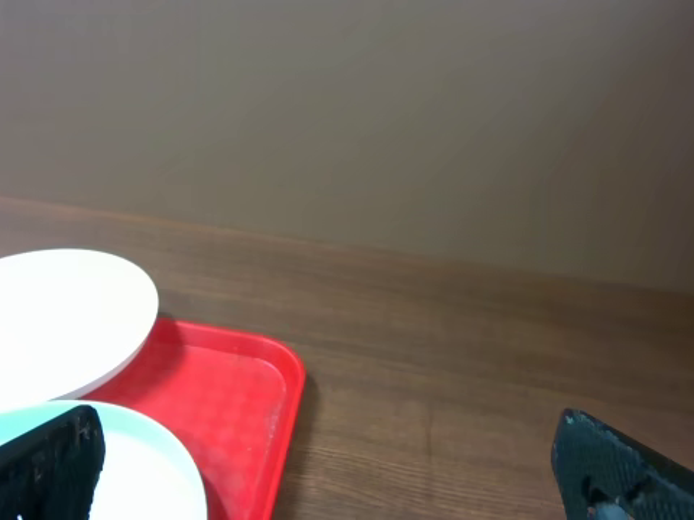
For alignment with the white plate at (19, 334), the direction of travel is left.
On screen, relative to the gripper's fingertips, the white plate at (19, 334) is higher.
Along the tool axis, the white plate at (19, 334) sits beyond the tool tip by 0.25 meters.
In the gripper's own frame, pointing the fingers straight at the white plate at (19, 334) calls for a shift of 0.26 meters to the left and 0.14 meters down.
